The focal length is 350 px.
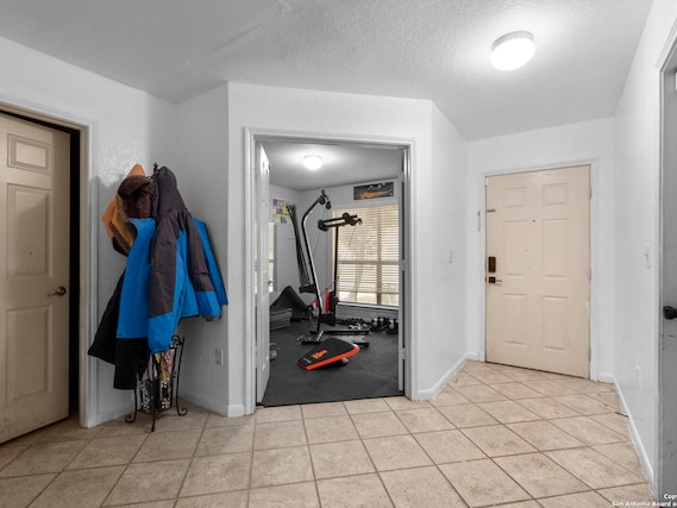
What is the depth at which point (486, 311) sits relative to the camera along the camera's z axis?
3.62 metres

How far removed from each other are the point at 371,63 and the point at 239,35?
31.8 inches

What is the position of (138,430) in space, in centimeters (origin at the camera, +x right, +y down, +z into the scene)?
(-128, 113, 220)

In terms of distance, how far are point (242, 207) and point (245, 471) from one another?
1.59 m

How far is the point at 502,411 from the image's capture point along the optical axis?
2.50 m

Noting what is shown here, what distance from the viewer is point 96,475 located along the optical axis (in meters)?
1.75

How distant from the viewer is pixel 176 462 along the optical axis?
6.13 ft

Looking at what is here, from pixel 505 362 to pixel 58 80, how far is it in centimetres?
424

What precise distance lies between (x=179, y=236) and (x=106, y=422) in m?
1.35

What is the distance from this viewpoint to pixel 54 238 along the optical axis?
7.29 feet

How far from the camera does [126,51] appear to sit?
6.73 ft

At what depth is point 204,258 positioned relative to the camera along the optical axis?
2310 millimetres

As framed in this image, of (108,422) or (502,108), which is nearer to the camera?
(108,422)

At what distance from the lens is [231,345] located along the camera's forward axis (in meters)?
2.42

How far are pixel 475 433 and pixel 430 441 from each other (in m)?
0.33

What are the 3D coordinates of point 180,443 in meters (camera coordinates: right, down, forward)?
(-0.94, 1.13, 2.06)

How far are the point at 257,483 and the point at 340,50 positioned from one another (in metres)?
2.40

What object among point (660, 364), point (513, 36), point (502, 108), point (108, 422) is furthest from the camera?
point (502, 108)

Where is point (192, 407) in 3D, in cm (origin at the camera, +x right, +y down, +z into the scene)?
(-107, 113, 254)

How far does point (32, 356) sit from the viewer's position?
2.14 meters

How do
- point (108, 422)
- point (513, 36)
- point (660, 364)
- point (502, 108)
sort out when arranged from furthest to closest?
point (502, 108)
point (108, 422)
point (513, 36)
point (660, 364)

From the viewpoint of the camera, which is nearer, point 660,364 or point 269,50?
point 660,364

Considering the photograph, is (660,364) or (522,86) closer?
(660,364)
